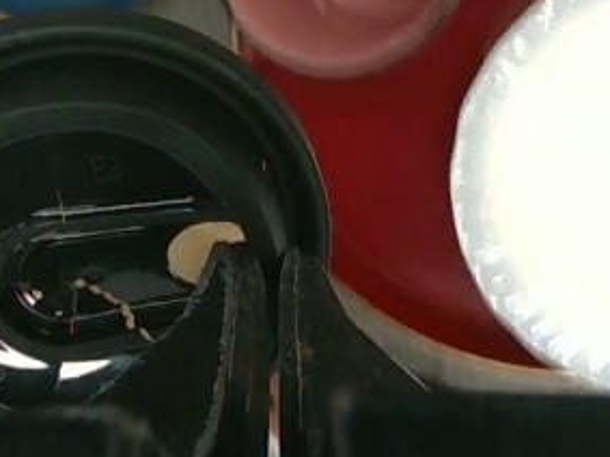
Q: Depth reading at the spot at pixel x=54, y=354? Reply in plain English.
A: 154 mm, roughly.
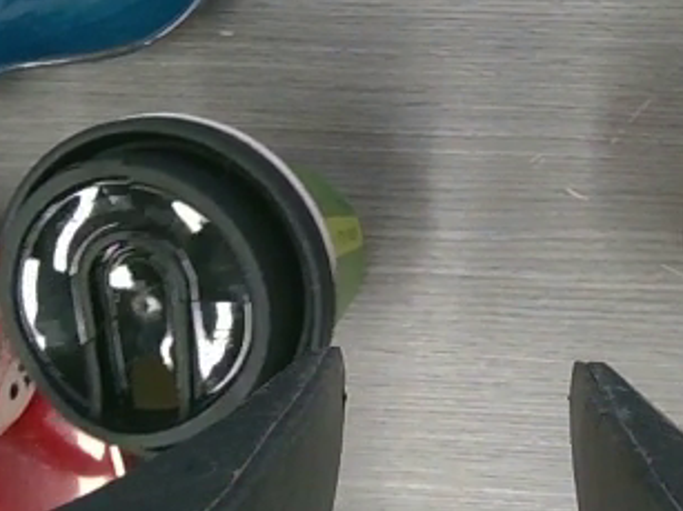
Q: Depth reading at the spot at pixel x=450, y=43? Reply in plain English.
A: 319 mm, roughly.
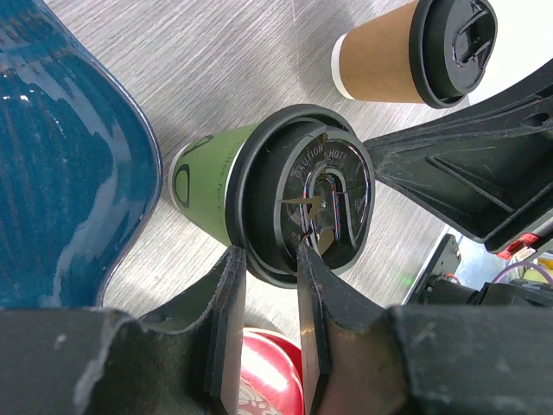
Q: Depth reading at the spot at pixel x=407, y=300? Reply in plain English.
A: 476 mm, roughly.
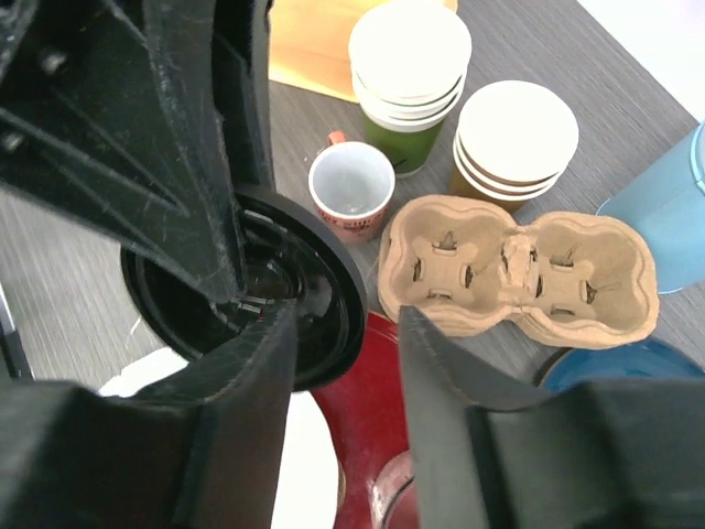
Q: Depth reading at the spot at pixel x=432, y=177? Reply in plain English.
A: 438 mm, roughly.
